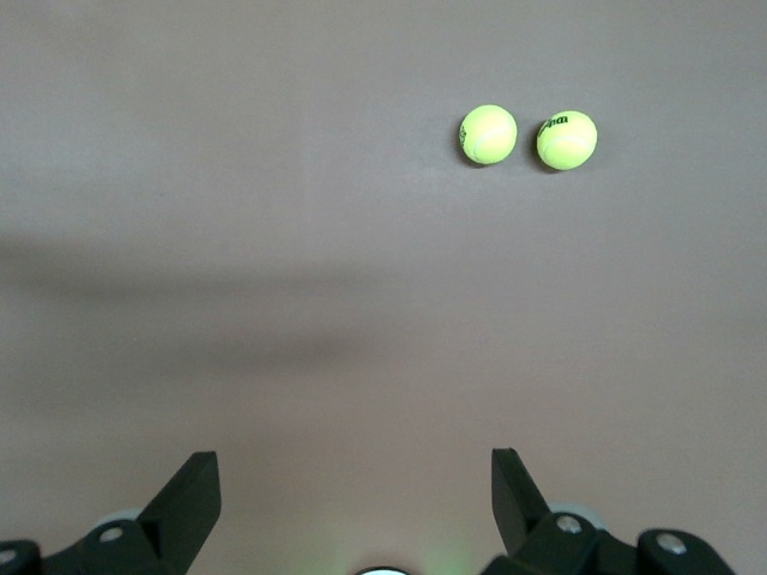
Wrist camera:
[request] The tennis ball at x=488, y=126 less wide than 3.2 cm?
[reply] no
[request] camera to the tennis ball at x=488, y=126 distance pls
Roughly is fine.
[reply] About 53 cm.
